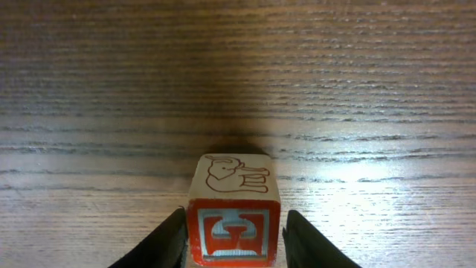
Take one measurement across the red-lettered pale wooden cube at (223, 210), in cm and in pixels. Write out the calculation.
True size ≈ 3.0 cm
Endpoints: (187, 210), (280, 210)
Size in the image = 280 − 187 = 93 px
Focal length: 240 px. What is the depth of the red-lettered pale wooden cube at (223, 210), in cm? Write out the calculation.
Depth = focal length × true size ÷ size in the image = 240 × 3.0 ÷ 93 = 7.7 cm
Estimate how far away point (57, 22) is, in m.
0.086
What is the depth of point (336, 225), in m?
0.118
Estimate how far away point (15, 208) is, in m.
0.117
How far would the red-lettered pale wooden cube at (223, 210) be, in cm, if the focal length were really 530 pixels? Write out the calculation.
Depth = focal length × true size ÷ size in the image = 530 × 3.0 ÷ 93 = 17.1 cm
